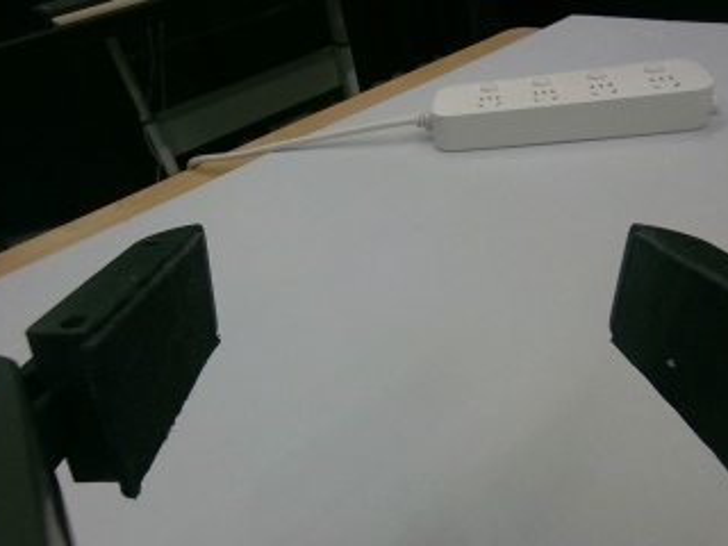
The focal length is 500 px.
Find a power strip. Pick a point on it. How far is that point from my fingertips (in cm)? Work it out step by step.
Where the fingertips would meet: pixel (424, 282), depth ≈ 11.2 cm
Power strip: pixel (649, 96), depth ≈ 35.1 cm
Forward = object depth - fingertip depth = 35.1 - 11.2 = 23.9 cm
Right of the fingertips ≈ 18.3 cm
Down from the fingertips ≈ -12.9 cm
Total distance = √(forward² + right² + down²) = √(23.9² + 18.3² + (-12.9)²) = 32.7 cm
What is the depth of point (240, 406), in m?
0.24
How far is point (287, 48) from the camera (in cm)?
188.2
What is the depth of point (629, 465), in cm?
18.1
